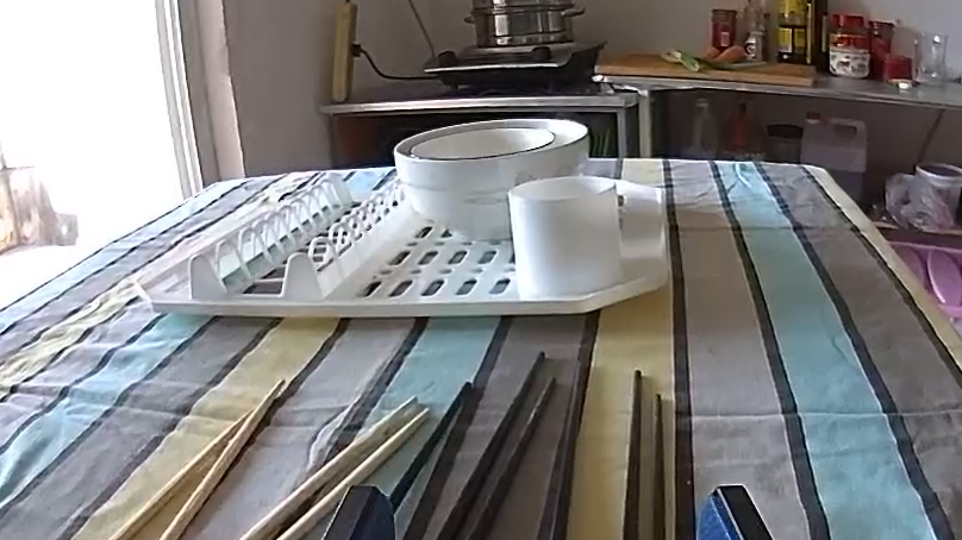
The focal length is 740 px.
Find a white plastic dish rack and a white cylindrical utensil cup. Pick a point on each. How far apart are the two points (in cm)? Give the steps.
White plastic dish rack: at (442, 277), depth ≈ 50.0 cm
White cylindrical utensil cup: at (568, 245), depth ≈ 43.6 cm
Difference in the image plane ≈ 8.5 cm
Depth difference = 50.0 - 43.6 = 6.4 cm
Straight-line distance = sqrt(difference in the image plane^2 + depth difference^2) = sqrt(8.5^2 + 6.4^2) = 10.6 cm
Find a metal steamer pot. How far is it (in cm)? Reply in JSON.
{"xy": [522, 2], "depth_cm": 154.1}
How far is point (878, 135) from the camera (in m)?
1.619
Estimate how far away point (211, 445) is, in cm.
32.5
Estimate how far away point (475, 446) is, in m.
0.327
